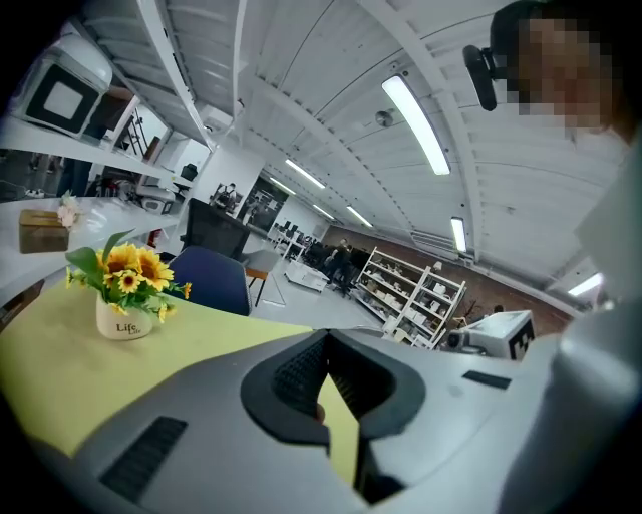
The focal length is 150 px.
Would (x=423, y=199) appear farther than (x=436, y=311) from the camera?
No

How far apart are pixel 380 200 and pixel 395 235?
177.1 cm

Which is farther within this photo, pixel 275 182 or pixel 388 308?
pixel 275 182

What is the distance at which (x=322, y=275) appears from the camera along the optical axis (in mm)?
3743

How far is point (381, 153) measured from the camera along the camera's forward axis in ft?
7.185

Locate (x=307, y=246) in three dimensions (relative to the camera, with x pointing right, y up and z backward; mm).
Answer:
(-478, 251, -4632)

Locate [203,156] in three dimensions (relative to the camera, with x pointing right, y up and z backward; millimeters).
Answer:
(-3827, 3152, -3575)

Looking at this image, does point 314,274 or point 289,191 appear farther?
point 289,191

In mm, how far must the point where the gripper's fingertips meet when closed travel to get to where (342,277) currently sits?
4572

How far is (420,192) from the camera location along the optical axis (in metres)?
2.544

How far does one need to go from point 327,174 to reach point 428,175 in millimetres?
2615

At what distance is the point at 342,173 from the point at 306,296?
9.887ft

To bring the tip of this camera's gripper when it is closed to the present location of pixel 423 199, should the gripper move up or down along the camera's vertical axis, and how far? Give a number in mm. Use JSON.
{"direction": "up", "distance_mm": 1190}

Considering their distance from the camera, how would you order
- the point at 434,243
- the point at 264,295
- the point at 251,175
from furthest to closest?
the point at 251,175 > the point at 434,243 > the point at 264,295

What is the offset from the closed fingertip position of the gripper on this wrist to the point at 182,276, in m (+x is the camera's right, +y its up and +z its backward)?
(-0.596, -0.039, -0.385)

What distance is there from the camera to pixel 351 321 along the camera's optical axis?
9.923 ft

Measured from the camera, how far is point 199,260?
56.8 centimetres

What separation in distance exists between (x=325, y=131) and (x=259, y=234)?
12.241 feet

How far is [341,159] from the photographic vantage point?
8.819 ft

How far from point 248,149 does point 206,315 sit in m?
5.632

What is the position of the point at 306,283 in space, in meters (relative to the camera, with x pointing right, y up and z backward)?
(-0.389, -0.684, -3.512)

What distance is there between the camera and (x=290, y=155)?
382.8 centimetres

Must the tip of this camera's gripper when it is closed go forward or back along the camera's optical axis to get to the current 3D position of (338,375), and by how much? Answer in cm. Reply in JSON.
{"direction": "back", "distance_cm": 2.5}

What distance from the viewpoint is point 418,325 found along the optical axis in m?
3.199

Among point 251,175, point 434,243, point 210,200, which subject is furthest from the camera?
point 251,175

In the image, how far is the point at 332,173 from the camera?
3681 millimetres

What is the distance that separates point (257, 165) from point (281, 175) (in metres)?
0.918
